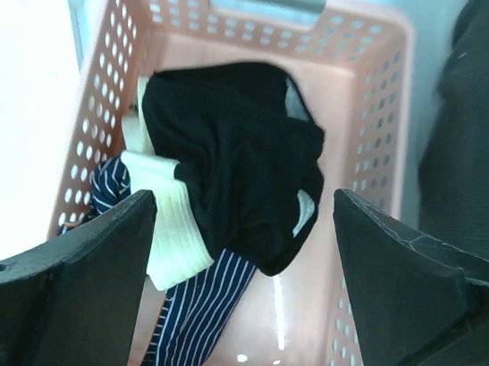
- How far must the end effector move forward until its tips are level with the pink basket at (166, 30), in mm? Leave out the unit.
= 199
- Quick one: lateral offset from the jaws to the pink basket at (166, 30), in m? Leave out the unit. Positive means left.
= 0.065
